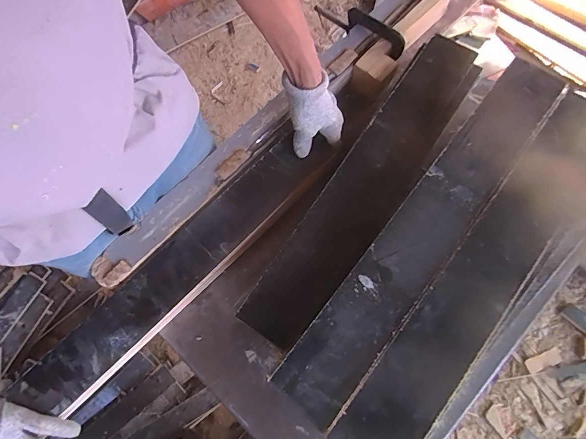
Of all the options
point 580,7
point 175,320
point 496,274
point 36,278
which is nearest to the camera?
point 496,274

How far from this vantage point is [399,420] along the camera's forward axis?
384 millimetres

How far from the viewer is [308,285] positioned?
1.625 ft

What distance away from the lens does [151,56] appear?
1.394 feet

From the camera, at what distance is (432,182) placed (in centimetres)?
48.8

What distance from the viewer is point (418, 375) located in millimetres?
399

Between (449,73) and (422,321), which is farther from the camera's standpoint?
(449,73)

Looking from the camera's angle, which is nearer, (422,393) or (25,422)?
(422,393)

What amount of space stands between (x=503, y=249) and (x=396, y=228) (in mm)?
125

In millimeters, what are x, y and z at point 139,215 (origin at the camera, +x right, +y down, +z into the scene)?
(-234, -5, 534)

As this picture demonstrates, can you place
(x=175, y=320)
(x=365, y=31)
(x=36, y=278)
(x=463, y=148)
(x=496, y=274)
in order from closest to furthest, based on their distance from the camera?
(x=496, y=274) < (x=463, y=148) < (x=175, y=320) < (x=365, y=31) < (x=36, y=278)

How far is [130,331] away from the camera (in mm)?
514

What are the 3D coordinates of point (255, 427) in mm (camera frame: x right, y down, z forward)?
(-55, 308, 513)

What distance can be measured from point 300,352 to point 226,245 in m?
0.217

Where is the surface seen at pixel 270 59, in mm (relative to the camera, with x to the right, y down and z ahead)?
(-104, -731, 1673)

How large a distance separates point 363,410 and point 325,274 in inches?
6.94

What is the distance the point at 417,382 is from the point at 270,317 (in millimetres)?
191

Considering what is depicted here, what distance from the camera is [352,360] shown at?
402mm

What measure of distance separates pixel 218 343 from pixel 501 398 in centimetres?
47.6

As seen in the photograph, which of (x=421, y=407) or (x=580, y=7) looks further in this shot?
(x=580, y=7)

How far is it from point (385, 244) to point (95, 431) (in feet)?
3.300

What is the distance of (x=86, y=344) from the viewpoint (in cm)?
50.7

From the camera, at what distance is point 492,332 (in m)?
0.419
